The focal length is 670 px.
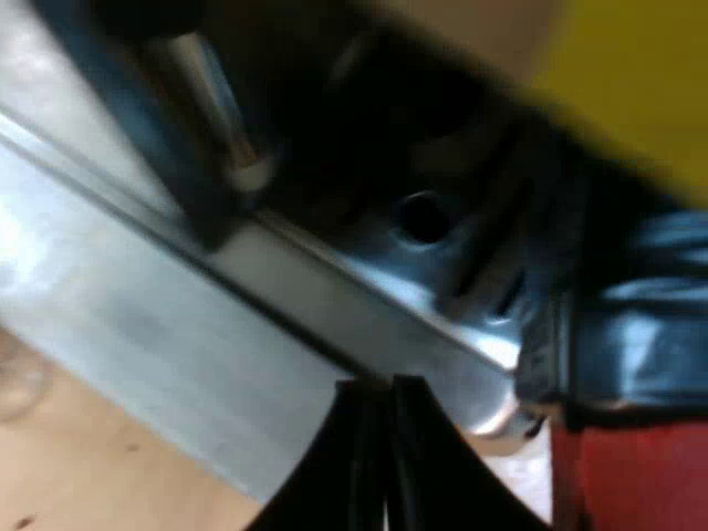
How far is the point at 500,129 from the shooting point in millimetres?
240

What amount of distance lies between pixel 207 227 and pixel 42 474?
0.126 meters

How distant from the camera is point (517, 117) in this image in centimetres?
24.1

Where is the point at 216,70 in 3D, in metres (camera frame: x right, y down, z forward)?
(-0.034, -0.050, 0.159)

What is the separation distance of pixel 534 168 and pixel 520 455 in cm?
10.7

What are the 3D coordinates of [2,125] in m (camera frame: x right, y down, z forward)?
(-0.130, -0.057, 0.245)

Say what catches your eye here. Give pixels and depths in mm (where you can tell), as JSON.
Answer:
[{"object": "dark handle", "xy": [642, 321]}, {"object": "brushed silver steel espresso machine", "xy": [133, 321], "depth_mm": 228}]

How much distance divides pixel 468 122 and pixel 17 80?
0.164 meters

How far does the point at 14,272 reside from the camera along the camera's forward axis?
0.759 ft

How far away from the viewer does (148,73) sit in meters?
0.146

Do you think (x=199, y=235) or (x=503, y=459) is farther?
(x=503, y=459)

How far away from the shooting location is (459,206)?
23.3cm

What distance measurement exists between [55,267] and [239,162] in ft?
0.272

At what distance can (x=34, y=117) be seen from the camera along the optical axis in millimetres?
243

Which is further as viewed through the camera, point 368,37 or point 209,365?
point 368,37

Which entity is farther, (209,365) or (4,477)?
(4,477)

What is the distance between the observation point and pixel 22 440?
26.8cm

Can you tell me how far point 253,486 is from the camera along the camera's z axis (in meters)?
0.216
